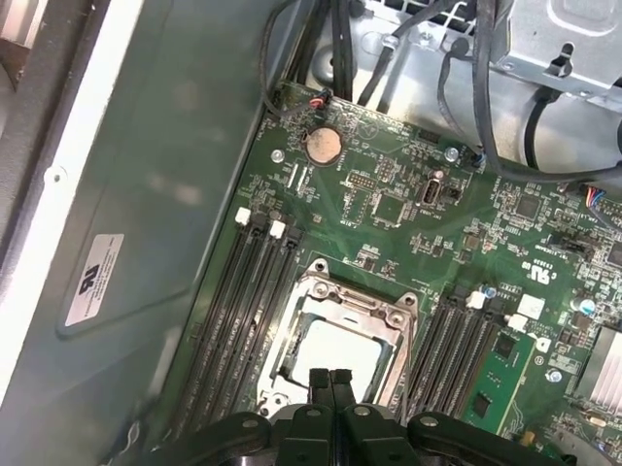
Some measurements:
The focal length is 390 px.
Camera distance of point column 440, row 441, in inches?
Approximately 4.0 in.
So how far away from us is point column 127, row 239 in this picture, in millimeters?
I'd estimate 133 mm.
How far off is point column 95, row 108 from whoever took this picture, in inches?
Point column 95, row 108 sits about 3.2 in away.
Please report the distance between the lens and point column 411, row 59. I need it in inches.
It's about 9.3 in away.
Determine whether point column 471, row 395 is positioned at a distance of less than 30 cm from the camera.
Yes.
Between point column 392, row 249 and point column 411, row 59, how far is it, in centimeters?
Straight line: 11.8 cm.
